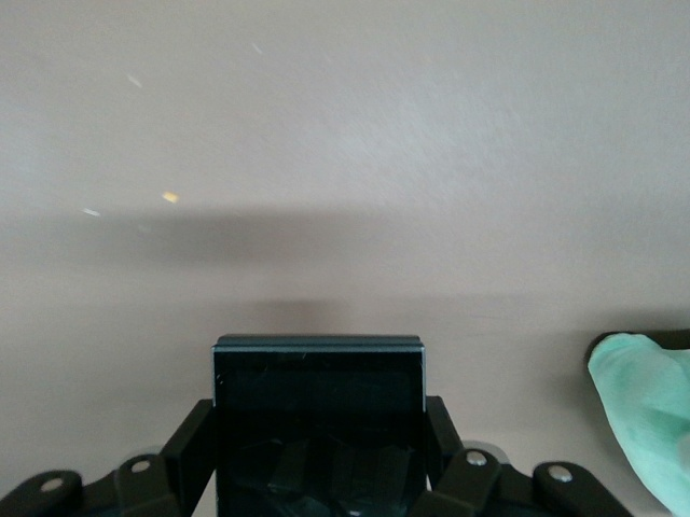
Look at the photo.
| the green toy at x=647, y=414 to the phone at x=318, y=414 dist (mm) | 160 |
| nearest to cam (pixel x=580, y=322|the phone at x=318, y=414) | phone at x=318, y=414 |
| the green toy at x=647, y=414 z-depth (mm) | 192 |
